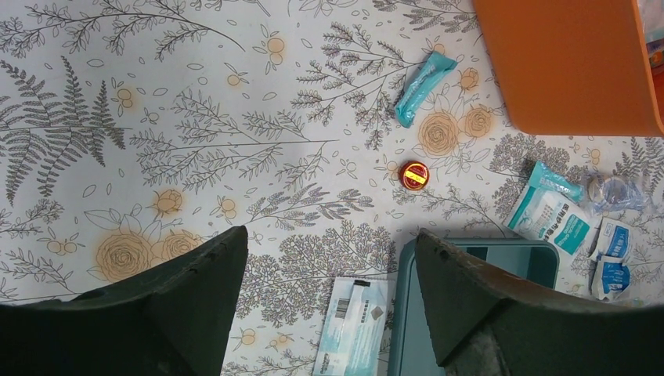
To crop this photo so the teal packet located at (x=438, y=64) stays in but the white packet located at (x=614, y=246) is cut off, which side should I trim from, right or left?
right
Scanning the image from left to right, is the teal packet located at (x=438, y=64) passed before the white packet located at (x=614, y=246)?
yes
